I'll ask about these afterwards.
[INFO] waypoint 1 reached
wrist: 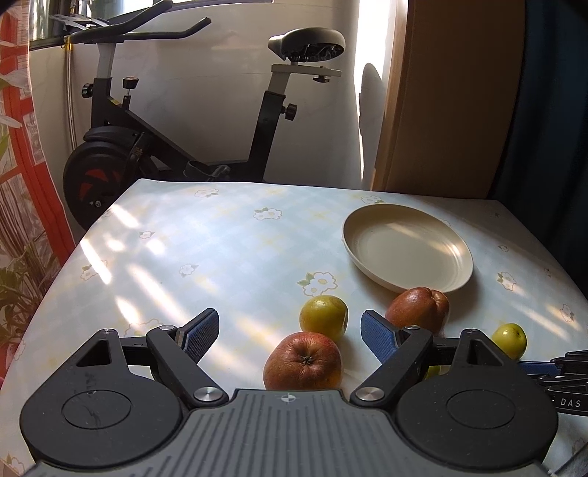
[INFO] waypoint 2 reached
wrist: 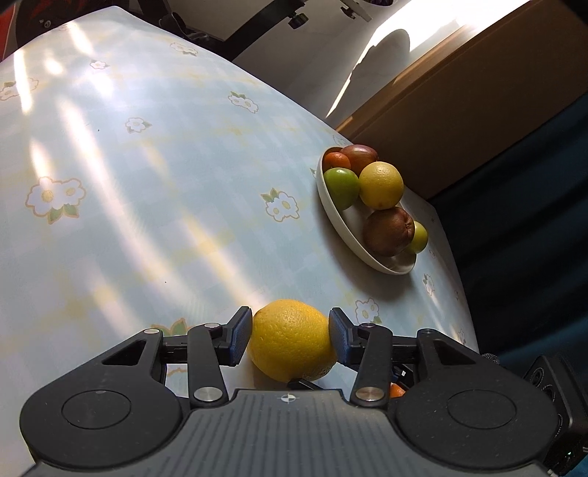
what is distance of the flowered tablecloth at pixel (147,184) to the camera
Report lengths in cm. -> about 18.5 cm
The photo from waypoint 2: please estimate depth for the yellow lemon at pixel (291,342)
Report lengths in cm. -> about 13.9 cm
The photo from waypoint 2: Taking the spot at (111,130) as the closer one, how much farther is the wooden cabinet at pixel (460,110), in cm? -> about 25.4 cm
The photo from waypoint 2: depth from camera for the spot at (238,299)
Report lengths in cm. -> about 19.6 cm
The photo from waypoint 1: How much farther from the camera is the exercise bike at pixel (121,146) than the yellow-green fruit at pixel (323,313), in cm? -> about 50.2 cm
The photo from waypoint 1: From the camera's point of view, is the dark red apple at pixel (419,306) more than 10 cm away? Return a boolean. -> true
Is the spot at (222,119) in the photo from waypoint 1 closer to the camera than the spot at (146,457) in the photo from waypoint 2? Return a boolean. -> false
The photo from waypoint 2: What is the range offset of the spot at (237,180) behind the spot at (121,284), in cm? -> about 10.2 cm
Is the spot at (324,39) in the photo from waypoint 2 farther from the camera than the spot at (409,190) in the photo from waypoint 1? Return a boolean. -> true
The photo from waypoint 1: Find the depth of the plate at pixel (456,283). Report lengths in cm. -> about 31.0 cm
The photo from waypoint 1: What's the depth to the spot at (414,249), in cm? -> about 37.5 cm
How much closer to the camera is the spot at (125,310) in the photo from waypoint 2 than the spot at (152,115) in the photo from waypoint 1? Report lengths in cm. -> 80.1 cm
